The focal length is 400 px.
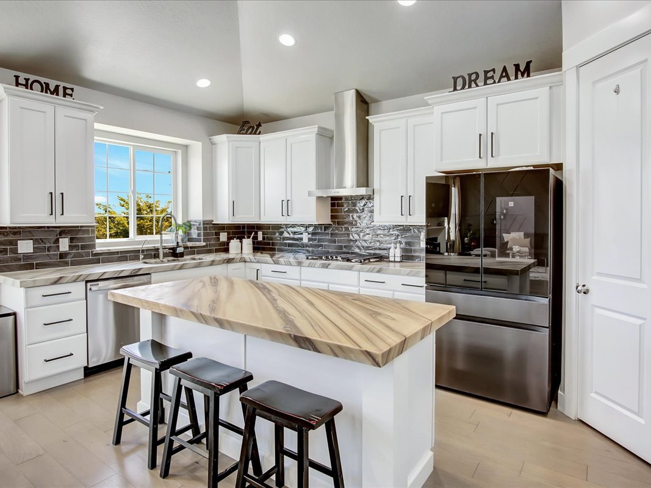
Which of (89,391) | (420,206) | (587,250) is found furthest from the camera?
(420,206)

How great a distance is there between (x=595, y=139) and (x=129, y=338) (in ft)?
13.2

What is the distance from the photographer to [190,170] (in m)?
5.13

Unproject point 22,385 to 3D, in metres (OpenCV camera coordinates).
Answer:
(-2.33, 1.09, 3.00)

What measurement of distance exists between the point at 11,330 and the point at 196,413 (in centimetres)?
181

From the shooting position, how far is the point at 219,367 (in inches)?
78.6

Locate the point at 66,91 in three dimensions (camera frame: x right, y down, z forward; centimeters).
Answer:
(-239, -140, 361)

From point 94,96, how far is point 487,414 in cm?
449

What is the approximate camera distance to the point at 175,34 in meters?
3.52

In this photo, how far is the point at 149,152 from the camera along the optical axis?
15.6ft

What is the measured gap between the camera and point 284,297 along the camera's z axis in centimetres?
221

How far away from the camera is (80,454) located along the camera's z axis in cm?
225

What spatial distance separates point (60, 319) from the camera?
10.5 feet

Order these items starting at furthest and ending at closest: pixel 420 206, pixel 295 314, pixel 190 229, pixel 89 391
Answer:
pixel 190 229 → pixel 420 206 → pixel 89 391 → pixel 295 314

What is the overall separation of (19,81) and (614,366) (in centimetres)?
499

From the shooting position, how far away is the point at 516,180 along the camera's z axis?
9.23ft

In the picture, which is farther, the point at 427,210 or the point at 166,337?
the point at 427,210

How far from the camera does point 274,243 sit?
5471mm

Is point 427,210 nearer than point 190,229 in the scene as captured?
Yes

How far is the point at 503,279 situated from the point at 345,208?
2254 mm

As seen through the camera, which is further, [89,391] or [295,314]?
[89,391]

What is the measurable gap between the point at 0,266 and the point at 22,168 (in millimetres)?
863

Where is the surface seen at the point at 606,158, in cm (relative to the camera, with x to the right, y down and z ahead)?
(172, -53, 247)
